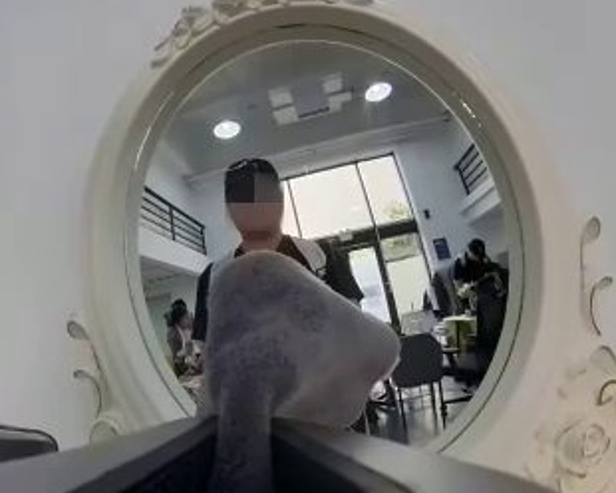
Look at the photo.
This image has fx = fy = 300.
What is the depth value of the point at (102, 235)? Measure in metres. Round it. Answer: It's about 0.30 metres away.
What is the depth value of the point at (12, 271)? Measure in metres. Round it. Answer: It's about 0.34 metres away.
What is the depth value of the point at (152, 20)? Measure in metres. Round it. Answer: It's about 0.38 metres away.
